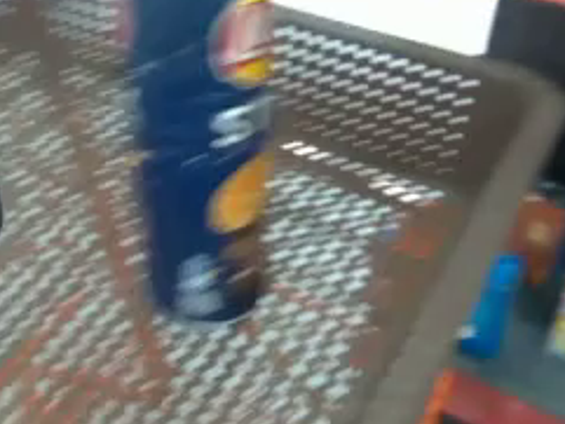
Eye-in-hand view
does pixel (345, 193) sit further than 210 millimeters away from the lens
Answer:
Yes
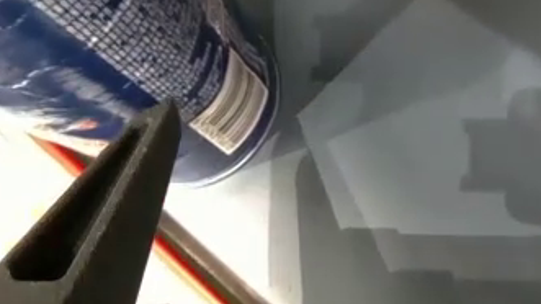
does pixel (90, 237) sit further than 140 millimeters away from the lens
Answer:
No
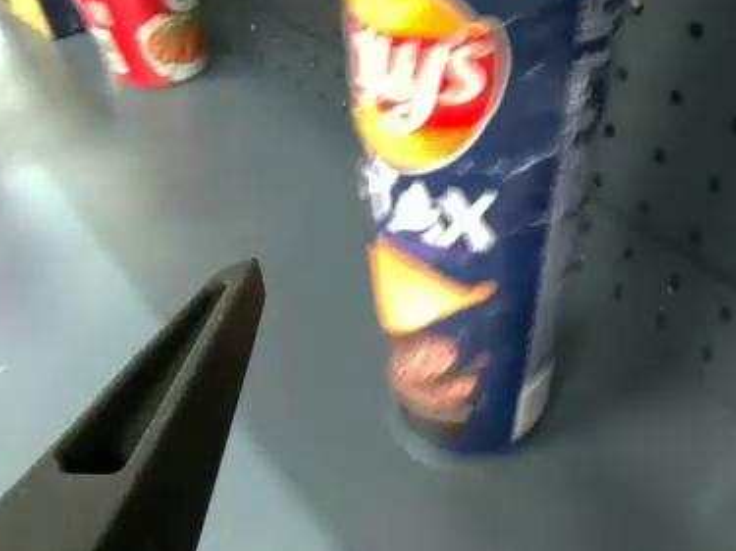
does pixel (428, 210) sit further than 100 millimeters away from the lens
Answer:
Yes
